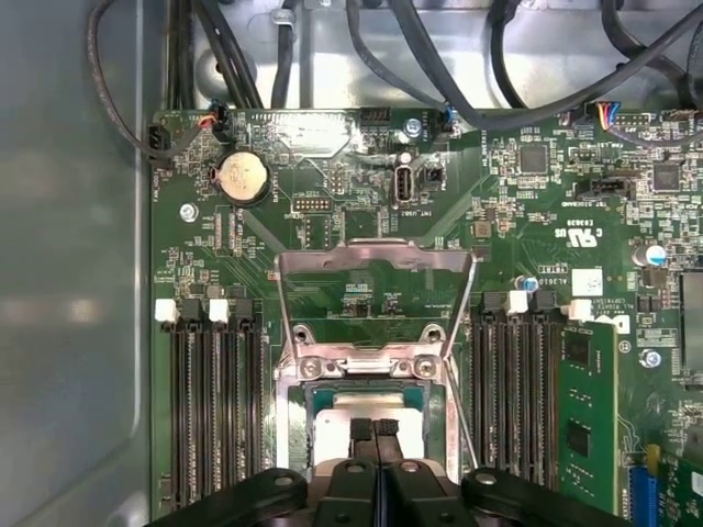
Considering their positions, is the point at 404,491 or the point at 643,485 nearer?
the point at 404,491

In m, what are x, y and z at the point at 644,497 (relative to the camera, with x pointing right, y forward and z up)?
(0.121, 0.176, -0.094)

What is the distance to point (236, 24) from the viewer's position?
202 millimetres

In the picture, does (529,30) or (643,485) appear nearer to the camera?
(643,485)

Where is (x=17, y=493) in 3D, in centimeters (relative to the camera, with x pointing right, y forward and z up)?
(-8.5, 11.1, -5.8)

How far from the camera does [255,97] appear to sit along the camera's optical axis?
7.68 inches

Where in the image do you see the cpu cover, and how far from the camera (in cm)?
[374,256], 18.2 cm

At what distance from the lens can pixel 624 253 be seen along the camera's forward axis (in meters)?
0.18

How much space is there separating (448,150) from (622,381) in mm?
123

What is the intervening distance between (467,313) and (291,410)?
83mm

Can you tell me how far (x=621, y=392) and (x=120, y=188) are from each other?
219 millimetres

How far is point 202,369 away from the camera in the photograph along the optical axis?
0.584ft

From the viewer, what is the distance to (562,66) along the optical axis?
0.20 meters

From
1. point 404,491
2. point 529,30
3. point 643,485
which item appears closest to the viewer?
point 404,491

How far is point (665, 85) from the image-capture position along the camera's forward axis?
19.8 centimetres

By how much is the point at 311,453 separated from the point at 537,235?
0.13 meters

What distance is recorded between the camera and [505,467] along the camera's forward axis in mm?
180

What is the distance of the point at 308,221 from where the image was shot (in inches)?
7.22
